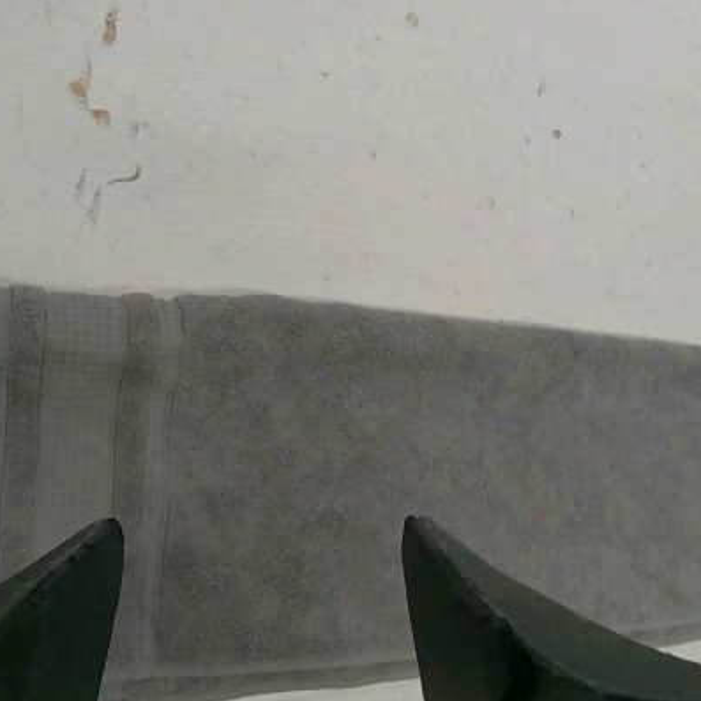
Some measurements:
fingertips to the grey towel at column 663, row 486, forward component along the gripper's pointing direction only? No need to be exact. 162 millimeters.
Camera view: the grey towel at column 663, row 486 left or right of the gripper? Right.
